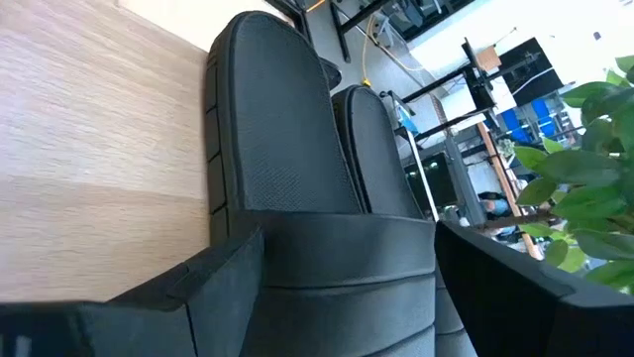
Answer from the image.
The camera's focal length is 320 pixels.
How far is the spot at pixel (16, 101) to the spot at pixel (95, 219) in centimetres? Round it. Digits only.

10

i need the depth for the spot at pixel (16, 101)
(Unit: centimetres) Round it. Digits only.

23

If I drew a straight line from the spot at pixel (29, 221) to the spot at pixel (62, 218), how long would it be in centimetres? Round it. Digits only.

2

Report the point-to-point distance between the spot at pixel (93, 219) and the spot at pixel (419, 28). (Unit: centimetres) Round it. Digits only.

506

Tell me the distance from the viewpoint to the spot at pixel (95, 219). (Unit: centimetres) Round it. Digits only.

24

Depth ordering question: the spot at pixel (62, 218) in front of the spot at pixel (419, 28) relative to the camera? (Y/N)

Y.

